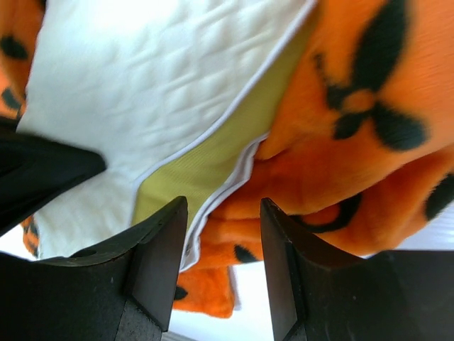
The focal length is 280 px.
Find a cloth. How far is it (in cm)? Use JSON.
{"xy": [379, 153], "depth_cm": 10.2}
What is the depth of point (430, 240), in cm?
16.8
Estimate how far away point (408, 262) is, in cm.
3.3
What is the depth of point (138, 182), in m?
0.157
